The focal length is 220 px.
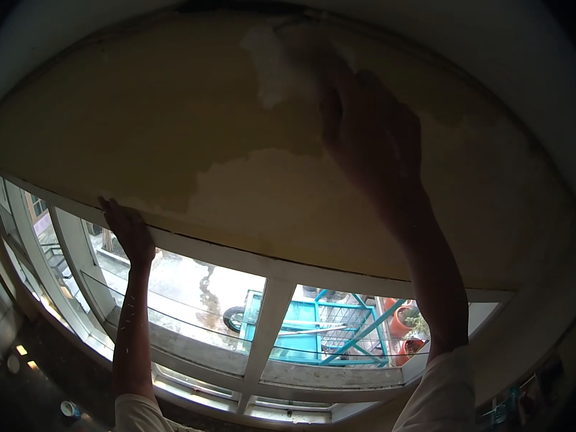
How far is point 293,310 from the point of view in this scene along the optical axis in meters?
1.77

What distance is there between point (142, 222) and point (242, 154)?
237mm

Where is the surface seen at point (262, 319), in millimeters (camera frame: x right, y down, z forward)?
(-51, 214, 420)

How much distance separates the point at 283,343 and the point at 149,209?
1.59 m

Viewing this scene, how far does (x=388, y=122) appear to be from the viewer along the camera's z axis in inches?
5.35

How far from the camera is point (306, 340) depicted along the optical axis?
61.07 inches

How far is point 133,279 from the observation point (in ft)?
1.06

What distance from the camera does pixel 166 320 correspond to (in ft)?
8.32

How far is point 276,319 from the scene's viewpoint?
1.357 feet

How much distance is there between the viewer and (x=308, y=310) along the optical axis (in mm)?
1822

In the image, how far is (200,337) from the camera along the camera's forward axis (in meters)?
2.31

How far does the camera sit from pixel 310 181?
0.24 metres

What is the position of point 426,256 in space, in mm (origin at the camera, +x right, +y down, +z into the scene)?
(132, 38, 178)

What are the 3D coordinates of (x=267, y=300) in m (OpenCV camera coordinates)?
(-0.038, 0.159, 0.396)
